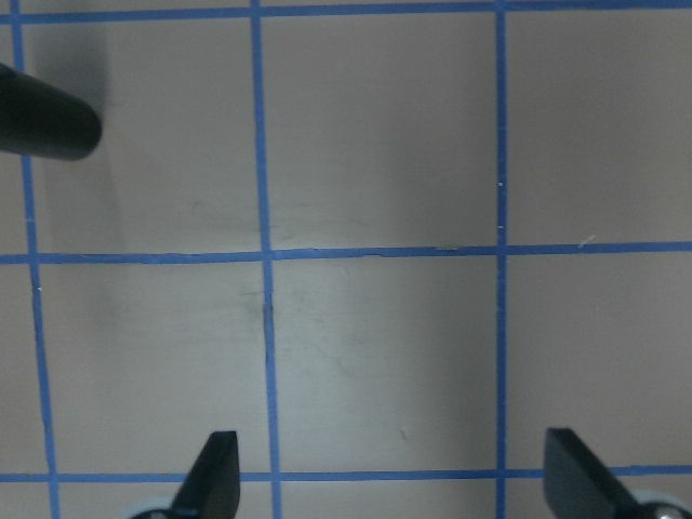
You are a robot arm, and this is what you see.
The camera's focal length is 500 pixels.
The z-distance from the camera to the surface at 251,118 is 501 millimeters.
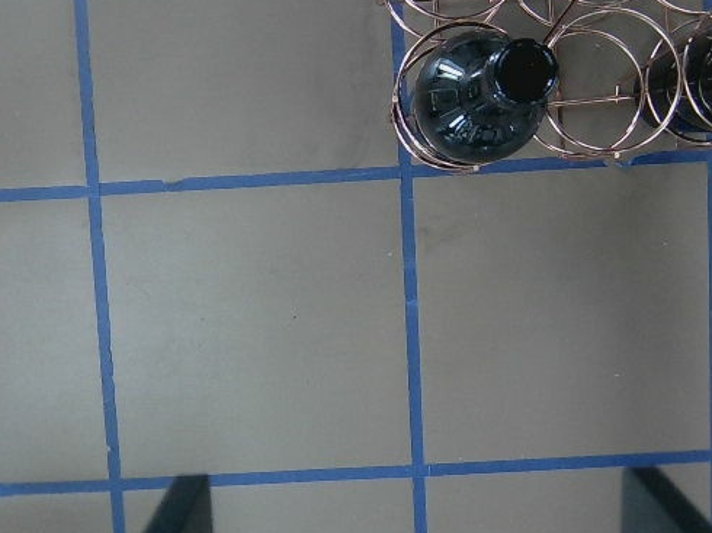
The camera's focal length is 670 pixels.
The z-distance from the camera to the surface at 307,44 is 510 millimeters.
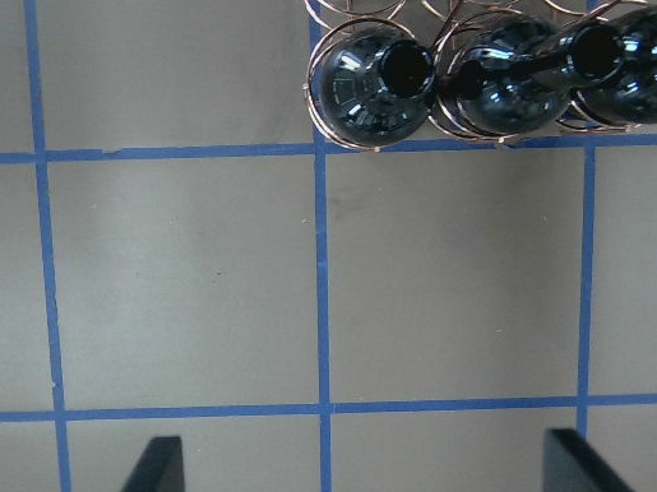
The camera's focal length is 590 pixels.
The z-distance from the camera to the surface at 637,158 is 522 millimeters.
